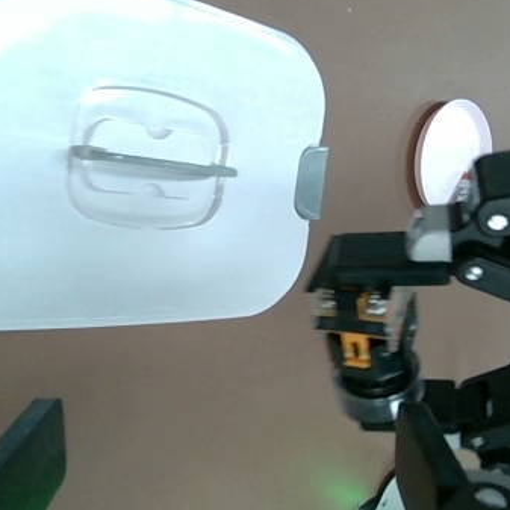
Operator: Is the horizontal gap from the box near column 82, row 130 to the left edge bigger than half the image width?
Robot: No.
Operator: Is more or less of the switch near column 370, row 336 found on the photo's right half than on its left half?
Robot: More.
